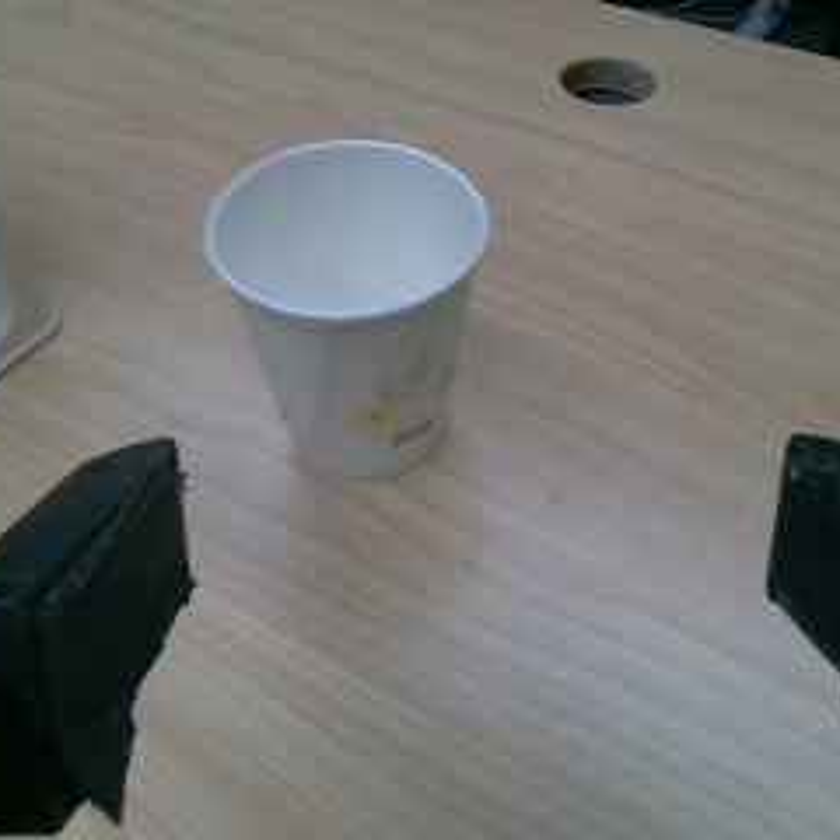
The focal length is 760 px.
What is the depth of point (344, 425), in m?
0.214
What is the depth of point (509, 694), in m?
0.198
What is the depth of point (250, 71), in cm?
40.0
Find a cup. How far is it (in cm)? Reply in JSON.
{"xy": [348, 225], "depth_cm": 22.4}
